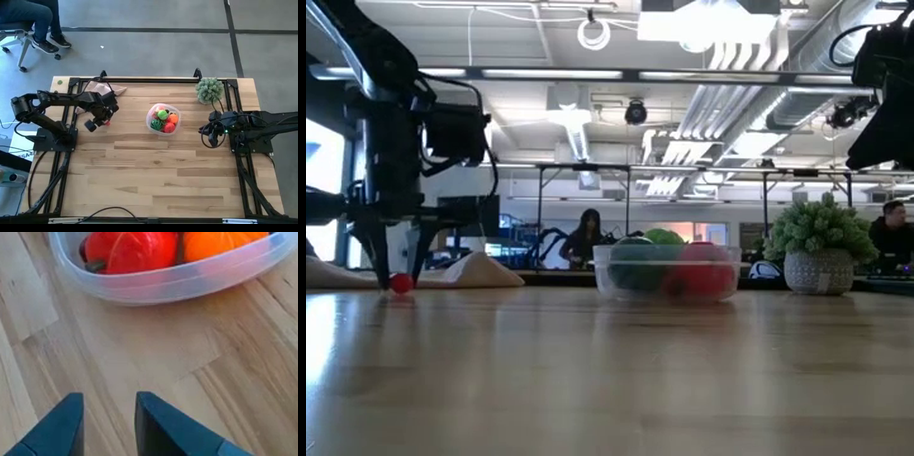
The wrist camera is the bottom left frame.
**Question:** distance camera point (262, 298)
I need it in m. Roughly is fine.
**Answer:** 0.28 meters

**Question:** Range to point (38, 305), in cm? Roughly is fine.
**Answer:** 30 centimeters

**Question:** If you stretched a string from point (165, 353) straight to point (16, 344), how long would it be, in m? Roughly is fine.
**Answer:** 0.12 meters

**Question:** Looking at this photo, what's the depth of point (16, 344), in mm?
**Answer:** 289 millimeters

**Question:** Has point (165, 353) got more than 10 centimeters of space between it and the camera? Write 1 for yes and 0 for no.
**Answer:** 1

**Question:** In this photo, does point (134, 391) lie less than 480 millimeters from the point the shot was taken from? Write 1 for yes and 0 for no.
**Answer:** 1

